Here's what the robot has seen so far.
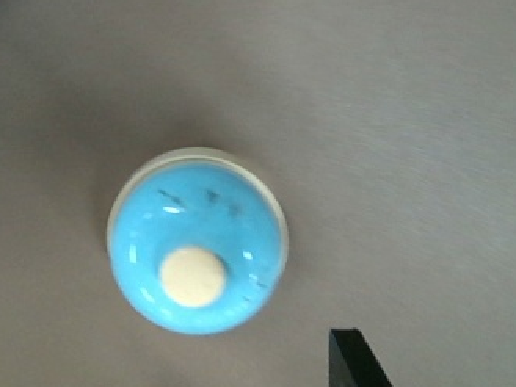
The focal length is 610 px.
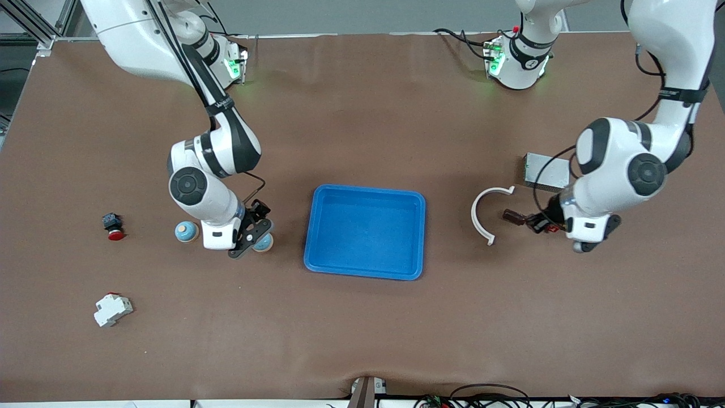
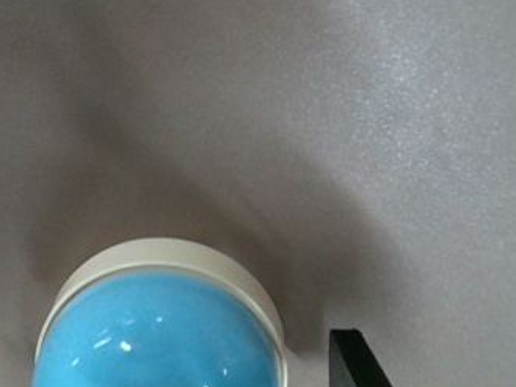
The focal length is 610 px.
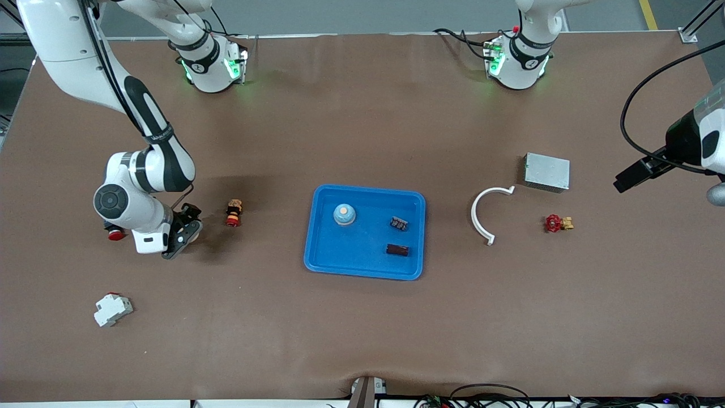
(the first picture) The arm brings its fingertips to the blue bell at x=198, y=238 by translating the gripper one centimetre right, two centimetres up and three centimetres forward.
